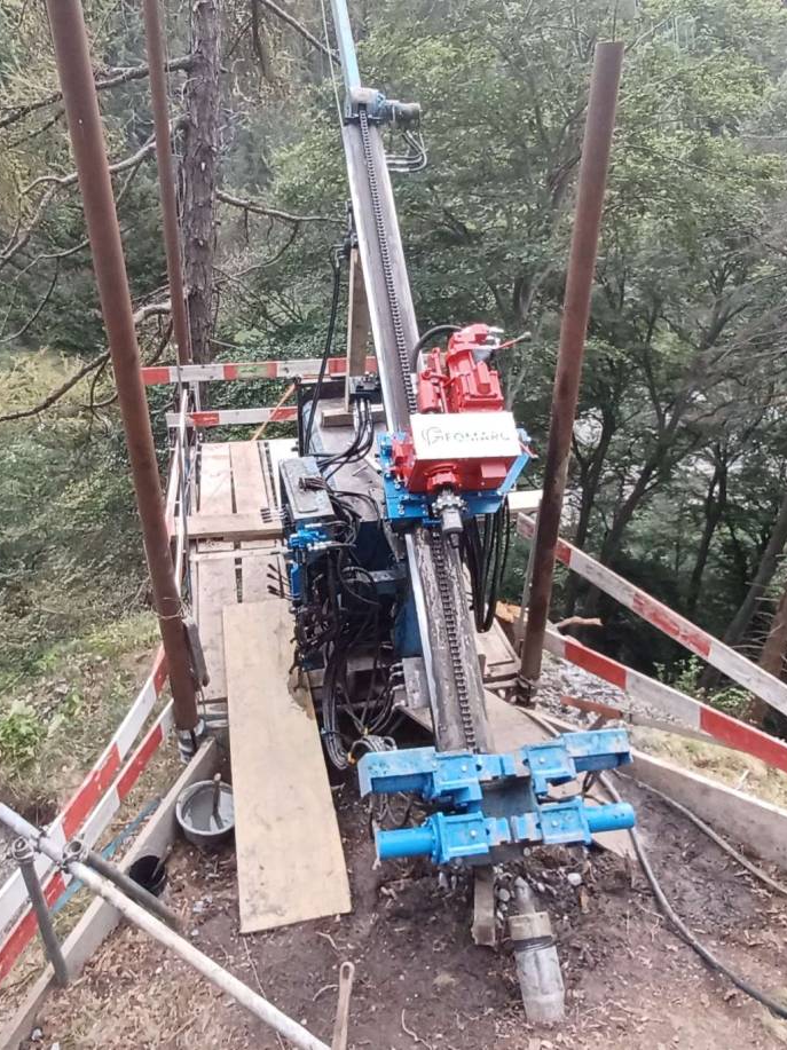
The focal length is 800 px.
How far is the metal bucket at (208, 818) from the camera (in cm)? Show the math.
Edge pixels: (206, 780), (206, 850)
Physical size ≈ 33.4 cm
Size in pixels = 850 − 780 = 70 px
Depth = focal length × physical size / size in pixels = 800 × 33.4 / 70 = 381.7 cm
